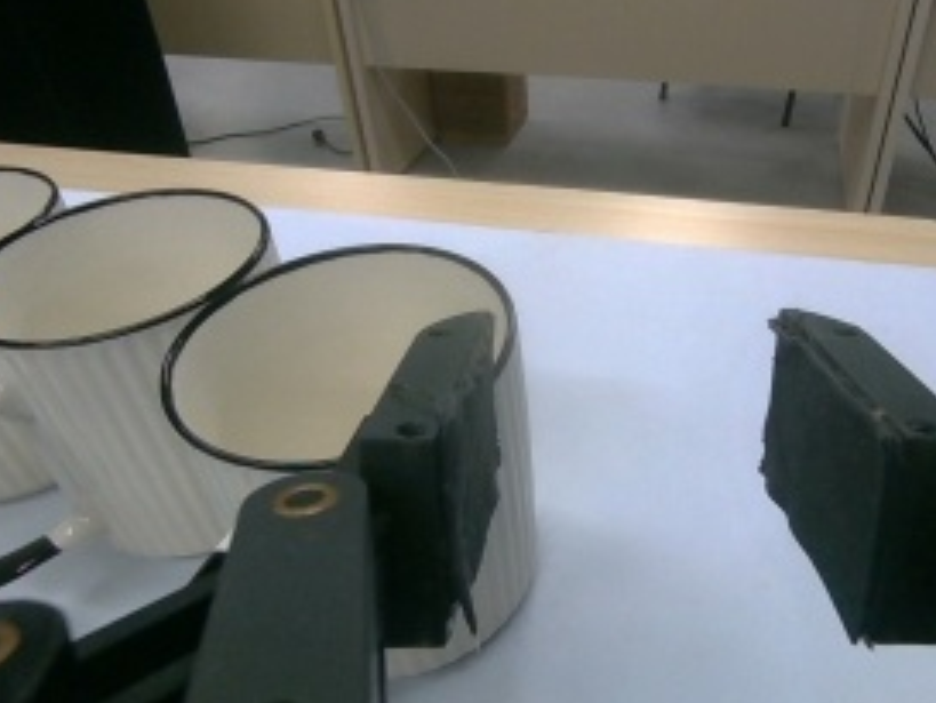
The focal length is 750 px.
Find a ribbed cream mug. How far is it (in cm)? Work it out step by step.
Location: (77, 300)
Edges: (36, 227), (86, 532)
Span in the image = sqrt((86 - 36)**2 + (532 - 227)**2) = 309 px
Physical span ~ 9.8 cm
Distance = focal length * physical span / span in the image = 750 * 9.8 / 309 = 23.8 cm
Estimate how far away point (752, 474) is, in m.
0.271
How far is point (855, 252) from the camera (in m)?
0.431
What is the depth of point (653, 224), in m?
0.462
